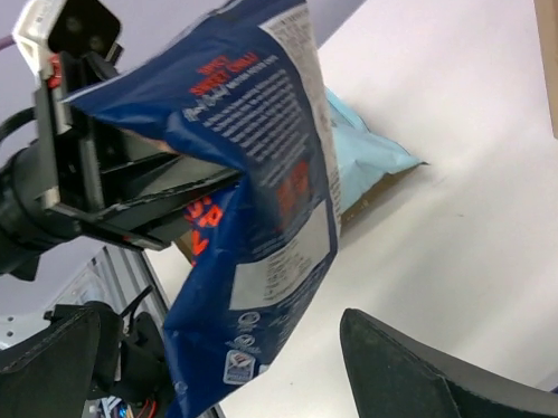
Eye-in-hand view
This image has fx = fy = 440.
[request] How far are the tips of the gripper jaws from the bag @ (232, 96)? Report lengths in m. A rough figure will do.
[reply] 0.07 metres.
